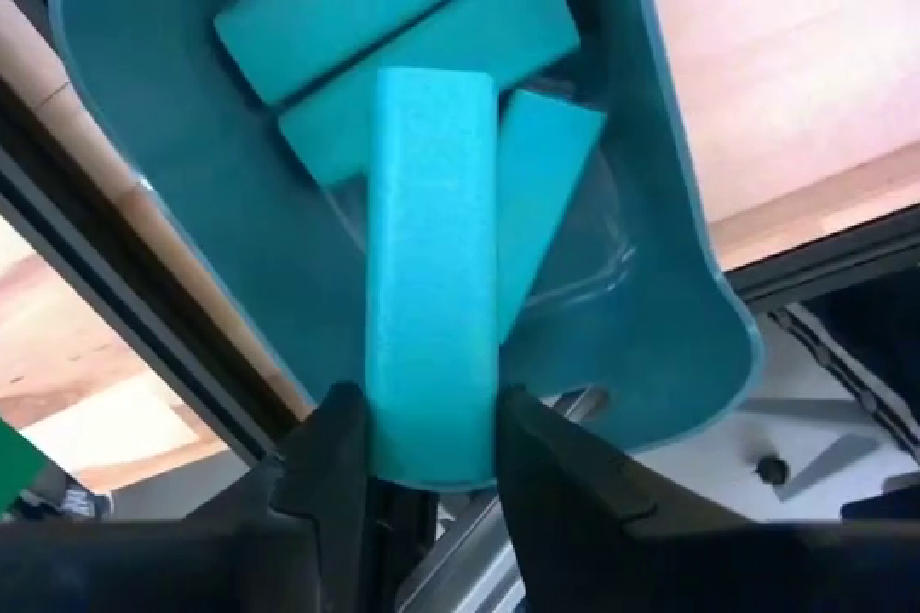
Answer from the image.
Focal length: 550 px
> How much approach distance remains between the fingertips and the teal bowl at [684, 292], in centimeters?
4.0 cm
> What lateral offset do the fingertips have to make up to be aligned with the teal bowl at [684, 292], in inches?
right: 2.7 in
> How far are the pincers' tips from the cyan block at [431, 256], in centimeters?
3.1 cm
